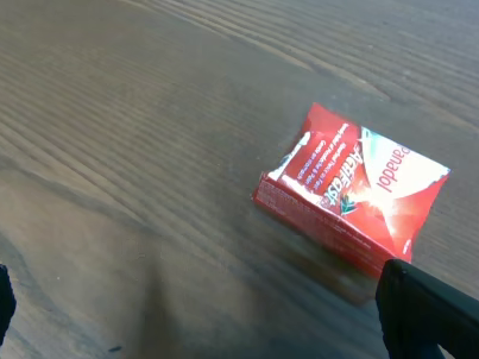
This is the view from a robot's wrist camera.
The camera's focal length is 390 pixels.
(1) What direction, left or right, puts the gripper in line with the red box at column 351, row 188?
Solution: Right
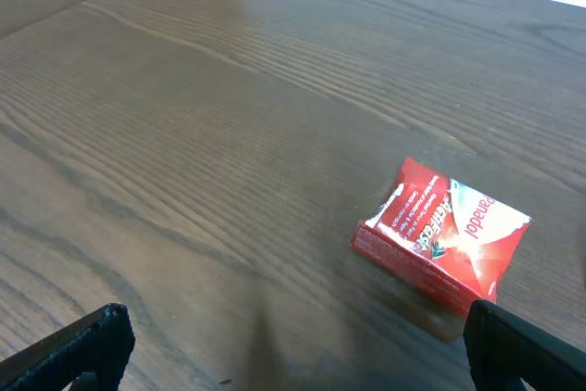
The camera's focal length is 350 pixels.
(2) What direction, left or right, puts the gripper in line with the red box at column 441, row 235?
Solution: Right
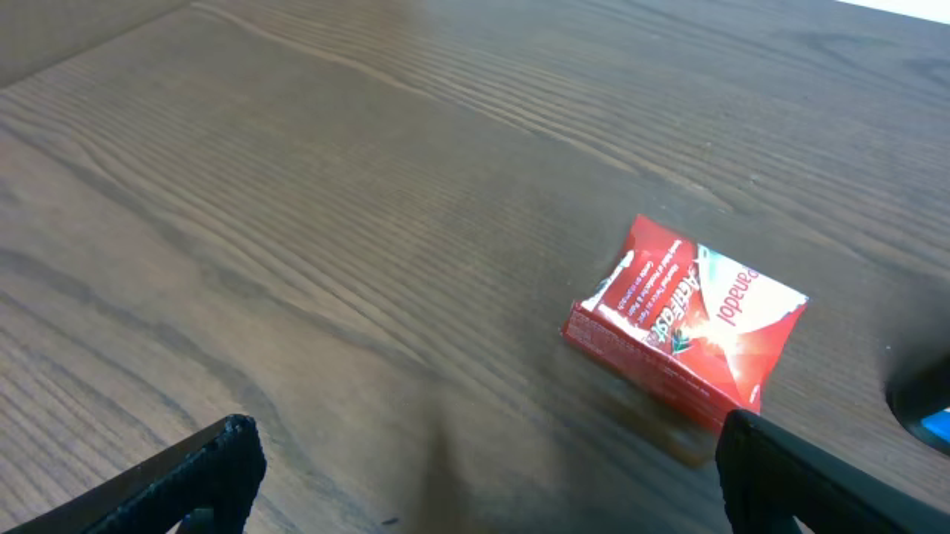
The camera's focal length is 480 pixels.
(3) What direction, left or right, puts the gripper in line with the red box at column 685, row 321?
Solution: Right
